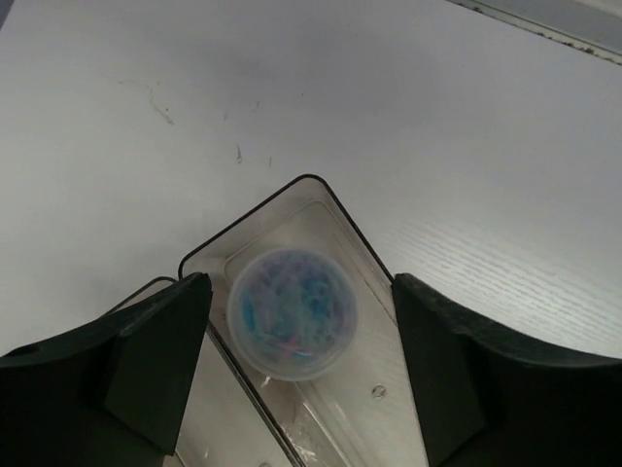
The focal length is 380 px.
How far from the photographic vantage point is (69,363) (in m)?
0.07

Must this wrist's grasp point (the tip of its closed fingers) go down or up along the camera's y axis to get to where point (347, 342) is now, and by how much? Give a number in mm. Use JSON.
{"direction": "down", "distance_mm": 29}

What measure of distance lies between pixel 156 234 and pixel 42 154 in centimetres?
9.3

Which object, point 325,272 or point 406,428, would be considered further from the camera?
point 406,428

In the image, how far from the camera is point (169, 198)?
0.23 metres

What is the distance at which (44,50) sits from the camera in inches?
9.59

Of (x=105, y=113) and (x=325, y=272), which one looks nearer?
(x=325, y=272)

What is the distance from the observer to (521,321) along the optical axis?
0.693 ft

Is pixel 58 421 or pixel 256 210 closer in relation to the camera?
pixel 58 421

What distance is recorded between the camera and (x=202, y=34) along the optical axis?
0.24 m

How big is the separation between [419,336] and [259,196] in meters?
0.14

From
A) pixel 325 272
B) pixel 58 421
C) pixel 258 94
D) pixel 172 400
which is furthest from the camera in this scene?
pixel 258 94

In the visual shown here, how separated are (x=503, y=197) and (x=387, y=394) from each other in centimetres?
13.0

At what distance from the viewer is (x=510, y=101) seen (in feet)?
0.72

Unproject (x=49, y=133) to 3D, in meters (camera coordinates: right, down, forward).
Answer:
(-0.168, -0.067, 0.239)

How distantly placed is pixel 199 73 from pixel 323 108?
0.264ft

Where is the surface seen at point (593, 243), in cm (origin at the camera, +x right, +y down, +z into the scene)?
(15.7, 0.3, 21.1)

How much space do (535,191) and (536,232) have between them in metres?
0.02

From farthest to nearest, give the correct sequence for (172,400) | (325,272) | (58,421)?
(325,272), (172,400), (58,421)

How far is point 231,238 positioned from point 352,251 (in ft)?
0.23

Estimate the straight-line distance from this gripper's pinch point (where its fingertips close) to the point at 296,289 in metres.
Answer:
0.02

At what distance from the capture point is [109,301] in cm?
22.9

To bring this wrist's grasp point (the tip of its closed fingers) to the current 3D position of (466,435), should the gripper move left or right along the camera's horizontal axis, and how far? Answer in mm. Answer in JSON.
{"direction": "right", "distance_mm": 38}

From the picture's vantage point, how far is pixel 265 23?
0.23m

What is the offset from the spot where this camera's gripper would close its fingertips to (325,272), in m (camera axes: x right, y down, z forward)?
(0.011, -0.001, 0.021)

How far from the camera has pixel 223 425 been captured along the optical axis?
219 mm

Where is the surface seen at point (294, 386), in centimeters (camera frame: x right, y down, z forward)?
(-1.1, 8.5, 21.8)
